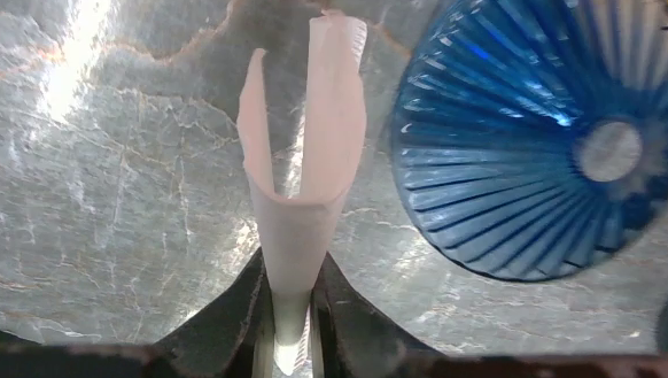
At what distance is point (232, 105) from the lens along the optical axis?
17.6 cm

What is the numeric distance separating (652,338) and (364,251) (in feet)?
0.609

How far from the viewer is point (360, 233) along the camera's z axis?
21.4 cm

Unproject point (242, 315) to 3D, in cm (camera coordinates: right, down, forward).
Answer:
(-1.7, 2.3, 9.0)

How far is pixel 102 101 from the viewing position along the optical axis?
166 millimetres

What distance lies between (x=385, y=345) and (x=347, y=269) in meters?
0.143

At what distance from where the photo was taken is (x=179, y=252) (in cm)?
19.9

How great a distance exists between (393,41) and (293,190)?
6.6 cm

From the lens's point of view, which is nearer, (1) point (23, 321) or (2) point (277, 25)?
(2) point (277, 25)

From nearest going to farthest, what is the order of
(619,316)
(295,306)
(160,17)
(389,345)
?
(389,345) < (295,306) < (160,17) < (619,316)

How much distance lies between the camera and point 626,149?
0.222 m

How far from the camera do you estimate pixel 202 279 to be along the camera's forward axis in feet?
0.678

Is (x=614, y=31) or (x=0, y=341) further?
(x=0, y=341)

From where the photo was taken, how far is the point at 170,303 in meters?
0.209

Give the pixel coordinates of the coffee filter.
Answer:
(334, 132)

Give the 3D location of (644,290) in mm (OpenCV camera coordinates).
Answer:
(160, 53, 266)

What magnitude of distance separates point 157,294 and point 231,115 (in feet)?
0.281

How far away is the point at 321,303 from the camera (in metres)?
0.098
